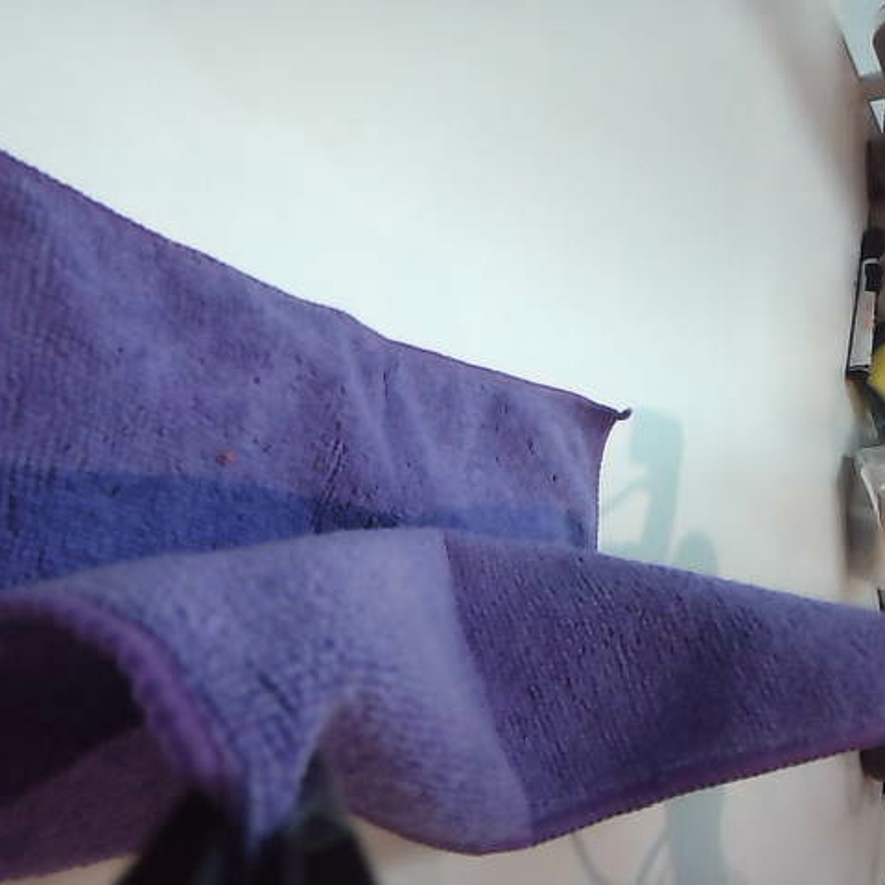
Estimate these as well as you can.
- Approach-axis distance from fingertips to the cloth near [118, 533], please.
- approx. 7.9 cm
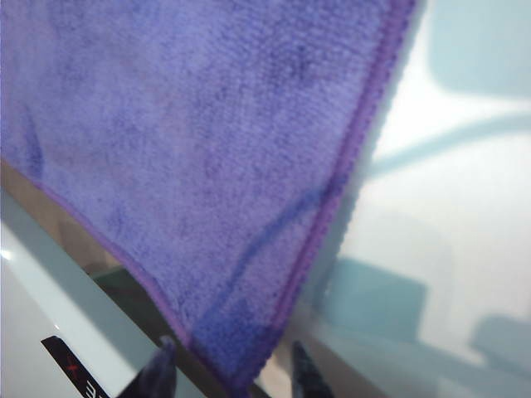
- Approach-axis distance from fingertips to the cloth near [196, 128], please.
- approx. 4.3 cm
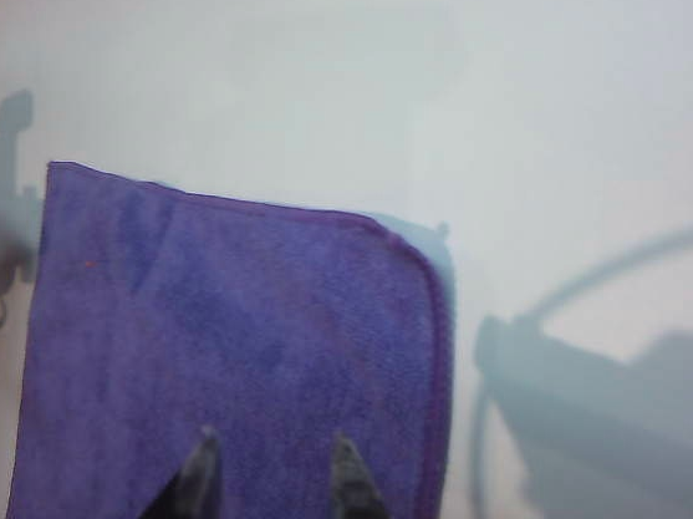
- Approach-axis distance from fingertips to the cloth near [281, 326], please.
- approx. 8.6 cm
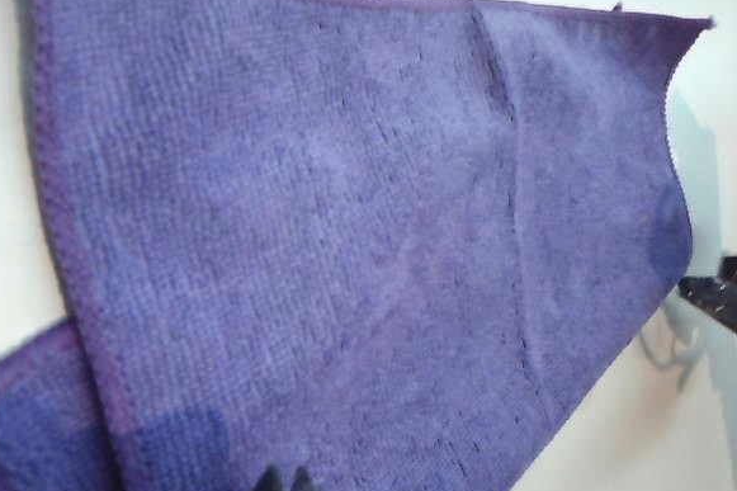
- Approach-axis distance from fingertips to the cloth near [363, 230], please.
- approx. 7.5 cm
